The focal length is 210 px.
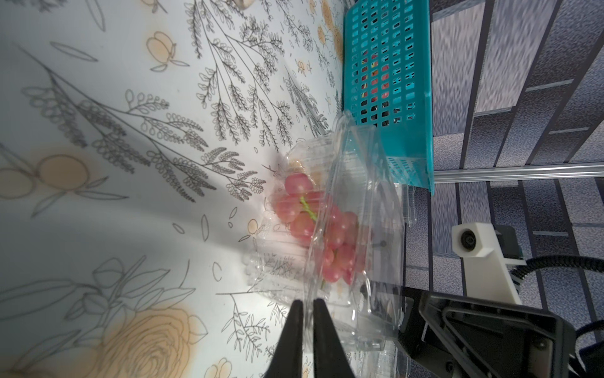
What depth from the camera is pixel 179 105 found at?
0.338 ft

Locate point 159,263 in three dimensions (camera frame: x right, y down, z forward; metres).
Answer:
(-0.064, 0.031, 0.094)

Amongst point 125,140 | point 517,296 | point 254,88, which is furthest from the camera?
point 517,296

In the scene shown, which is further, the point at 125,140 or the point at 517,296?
the point at 517,296

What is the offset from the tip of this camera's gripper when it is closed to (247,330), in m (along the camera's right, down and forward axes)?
(-0.037, 0.035, 0.041)

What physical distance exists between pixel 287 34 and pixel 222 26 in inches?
2.96

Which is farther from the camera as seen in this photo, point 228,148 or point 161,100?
point 228,148

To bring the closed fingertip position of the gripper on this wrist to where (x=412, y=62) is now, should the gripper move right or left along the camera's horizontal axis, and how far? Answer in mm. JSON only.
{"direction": "right", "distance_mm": 113}

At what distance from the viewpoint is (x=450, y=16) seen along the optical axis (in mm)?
391

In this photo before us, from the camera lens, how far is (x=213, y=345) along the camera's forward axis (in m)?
0.115

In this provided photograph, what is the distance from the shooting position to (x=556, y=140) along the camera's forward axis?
592 millimetres

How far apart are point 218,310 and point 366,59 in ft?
0.965

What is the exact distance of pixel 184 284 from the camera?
103 millimetres

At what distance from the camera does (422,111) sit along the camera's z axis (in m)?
0.210

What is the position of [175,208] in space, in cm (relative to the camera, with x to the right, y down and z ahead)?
(-6.1, 0.9, 10.0)

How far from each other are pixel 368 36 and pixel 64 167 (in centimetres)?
31.0

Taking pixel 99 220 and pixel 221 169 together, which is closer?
pixel 99 220

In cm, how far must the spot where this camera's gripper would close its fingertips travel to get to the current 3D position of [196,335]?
5.9

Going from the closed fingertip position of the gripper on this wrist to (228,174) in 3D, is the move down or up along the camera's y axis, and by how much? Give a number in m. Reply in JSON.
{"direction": "up", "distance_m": 0.058}

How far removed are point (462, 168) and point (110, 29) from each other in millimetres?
962

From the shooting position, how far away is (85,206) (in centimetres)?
7.4

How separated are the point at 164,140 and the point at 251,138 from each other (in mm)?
57

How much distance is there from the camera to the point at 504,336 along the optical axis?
13.3cm

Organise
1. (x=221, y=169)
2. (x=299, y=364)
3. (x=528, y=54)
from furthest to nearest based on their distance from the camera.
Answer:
(x=528, y=54)
(x=221, y=169)
(x=299, y=364)

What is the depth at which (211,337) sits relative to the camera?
11.4cm

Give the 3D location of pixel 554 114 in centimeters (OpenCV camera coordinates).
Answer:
(61.9, -17.1, 52.6)

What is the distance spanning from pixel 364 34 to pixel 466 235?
254 millimetres
